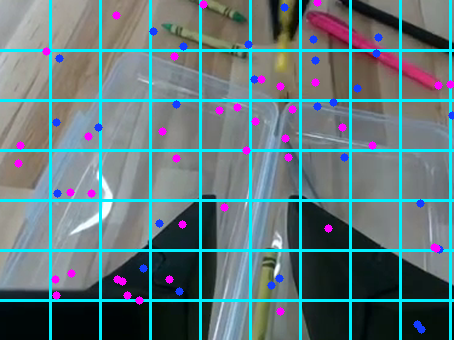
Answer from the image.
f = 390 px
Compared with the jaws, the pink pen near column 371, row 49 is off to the right.
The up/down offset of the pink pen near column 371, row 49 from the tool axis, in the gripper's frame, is 17 millimetres up.
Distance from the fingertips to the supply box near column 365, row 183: 227 millimetres.
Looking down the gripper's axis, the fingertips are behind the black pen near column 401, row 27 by 331 millimetres.
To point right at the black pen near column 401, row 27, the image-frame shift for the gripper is up.
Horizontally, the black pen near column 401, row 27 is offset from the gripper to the right.
